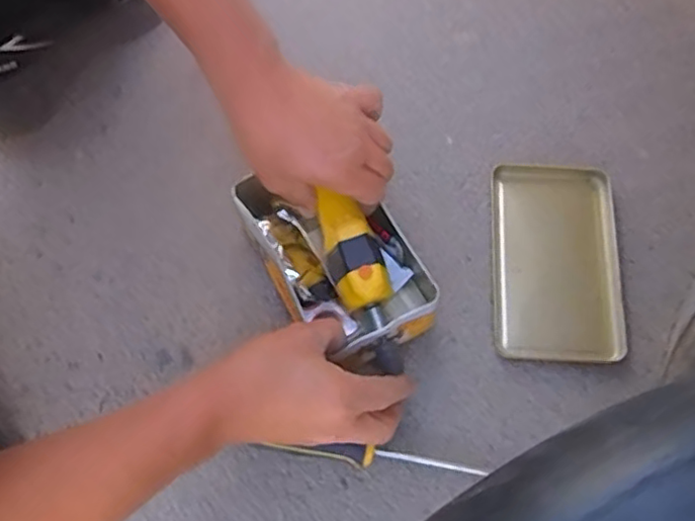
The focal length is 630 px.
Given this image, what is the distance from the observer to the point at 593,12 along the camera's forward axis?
63.4 centimetres

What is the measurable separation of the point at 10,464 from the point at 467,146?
16.77 inches

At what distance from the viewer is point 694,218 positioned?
531mm

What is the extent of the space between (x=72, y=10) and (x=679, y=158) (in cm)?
54.2

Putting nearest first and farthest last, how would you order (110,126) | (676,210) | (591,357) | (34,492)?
1. (34,492)
2. (591,357)
3. (676,210)
4. (110,126)

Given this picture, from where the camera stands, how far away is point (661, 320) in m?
0.50

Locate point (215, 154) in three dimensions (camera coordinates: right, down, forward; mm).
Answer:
(-116, -94, 568)

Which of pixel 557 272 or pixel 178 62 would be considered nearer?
pixel 557 272

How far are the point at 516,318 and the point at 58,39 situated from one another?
453 mm

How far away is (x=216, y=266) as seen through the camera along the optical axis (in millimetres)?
531

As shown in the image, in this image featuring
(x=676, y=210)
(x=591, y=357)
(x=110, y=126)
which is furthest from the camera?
(x=110, y=126)

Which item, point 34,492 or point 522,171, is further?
point 522,171

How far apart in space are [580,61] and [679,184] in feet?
0.51

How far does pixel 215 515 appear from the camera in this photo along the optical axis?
1.487 feet

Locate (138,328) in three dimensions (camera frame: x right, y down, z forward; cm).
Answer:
(-16.6, 5.4, 51.0)

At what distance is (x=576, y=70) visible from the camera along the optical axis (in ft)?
1.97

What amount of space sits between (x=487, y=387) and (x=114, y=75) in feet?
1.47

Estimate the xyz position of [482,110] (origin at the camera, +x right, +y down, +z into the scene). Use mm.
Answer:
(126, -140, 582)

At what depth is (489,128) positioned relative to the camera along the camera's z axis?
1.879ft

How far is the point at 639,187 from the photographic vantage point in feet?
1.79

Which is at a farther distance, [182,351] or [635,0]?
[635,0]

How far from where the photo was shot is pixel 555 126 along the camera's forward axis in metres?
0.58

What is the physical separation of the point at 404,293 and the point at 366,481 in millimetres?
144
